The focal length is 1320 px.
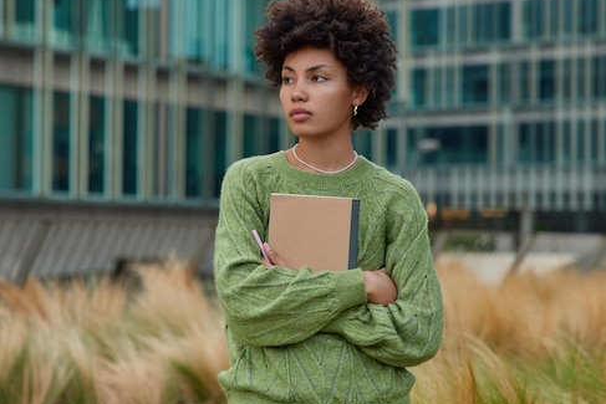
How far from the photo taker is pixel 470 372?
15.3 ft

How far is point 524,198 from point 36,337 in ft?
188

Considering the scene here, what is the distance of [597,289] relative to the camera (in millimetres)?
12202

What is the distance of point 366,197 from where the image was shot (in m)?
2.95

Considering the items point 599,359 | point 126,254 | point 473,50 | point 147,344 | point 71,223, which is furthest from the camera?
point 473,50

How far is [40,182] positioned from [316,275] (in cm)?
2634

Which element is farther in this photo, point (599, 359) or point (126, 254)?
point (126, 254)

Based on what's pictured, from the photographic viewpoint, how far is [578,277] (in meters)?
15.3

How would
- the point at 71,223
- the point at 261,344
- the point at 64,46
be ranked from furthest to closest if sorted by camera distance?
the point at 64,46 → the point at 71,223 → the point at 261,344

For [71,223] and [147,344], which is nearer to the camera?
[147,344]

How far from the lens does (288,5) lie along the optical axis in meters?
2.99

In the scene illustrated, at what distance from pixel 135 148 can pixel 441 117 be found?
3613 centimetres

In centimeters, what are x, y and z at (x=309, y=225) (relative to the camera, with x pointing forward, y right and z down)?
(284, 1, 5)

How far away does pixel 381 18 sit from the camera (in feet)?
10.00

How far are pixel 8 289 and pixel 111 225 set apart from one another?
8.54 m

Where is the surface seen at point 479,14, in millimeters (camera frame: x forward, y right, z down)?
(65531, 8764, -9319)

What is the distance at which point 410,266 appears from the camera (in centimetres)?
290

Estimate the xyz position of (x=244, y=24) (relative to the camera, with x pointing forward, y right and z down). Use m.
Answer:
(34.57, -1.53, -4.65)

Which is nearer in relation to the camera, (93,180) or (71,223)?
(71,223)

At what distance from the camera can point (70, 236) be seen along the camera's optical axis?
16791mm

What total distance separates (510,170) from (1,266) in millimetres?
50158

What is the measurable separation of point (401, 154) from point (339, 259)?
50089mm

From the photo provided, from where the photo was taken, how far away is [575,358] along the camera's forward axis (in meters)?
6.52
